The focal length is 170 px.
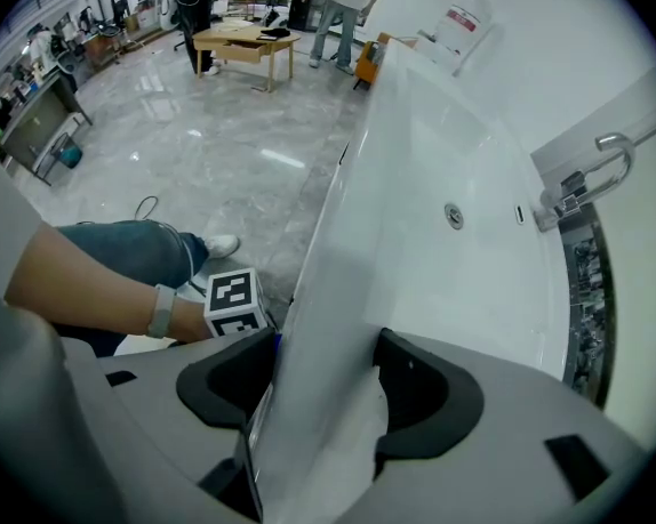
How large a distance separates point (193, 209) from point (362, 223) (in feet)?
3.42

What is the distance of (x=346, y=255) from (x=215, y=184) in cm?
107.1

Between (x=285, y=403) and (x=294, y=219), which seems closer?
(x=285, y=403)

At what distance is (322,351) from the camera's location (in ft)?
0.27

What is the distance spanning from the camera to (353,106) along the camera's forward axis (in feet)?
4.04

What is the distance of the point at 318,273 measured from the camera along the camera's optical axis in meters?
0.08

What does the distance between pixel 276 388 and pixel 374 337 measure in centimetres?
6.0

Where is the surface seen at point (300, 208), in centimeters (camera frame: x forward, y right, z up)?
(92.2, -15.5, 29.9)

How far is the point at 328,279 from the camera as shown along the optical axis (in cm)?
8.4

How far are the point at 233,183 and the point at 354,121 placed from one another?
1115 mm

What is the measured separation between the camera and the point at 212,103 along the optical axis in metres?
0.90

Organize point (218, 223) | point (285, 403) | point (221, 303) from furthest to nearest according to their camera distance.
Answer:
point (218, 223)
point (221, 303)
point (285, 403)

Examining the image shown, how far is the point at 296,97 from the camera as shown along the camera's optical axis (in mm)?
1092

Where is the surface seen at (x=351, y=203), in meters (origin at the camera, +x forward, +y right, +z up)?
(0.090, 0.013, 0.032)

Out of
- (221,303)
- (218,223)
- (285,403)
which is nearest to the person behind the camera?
(285,403)

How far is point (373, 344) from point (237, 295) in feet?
0.52

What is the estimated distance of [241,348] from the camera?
0.06m

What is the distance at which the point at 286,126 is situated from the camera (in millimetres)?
1005

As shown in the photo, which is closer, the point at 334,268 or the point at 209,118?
the point at 334,268

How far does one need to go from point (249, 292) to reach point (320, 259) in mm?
142

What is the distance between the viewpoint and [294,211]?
2.986 ft

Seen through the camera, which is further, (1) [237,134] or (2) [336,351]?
(1) [237,134]

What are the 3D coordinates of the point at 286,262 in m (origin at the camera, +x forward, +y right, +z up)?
(0.858, -0.210, -0.001)
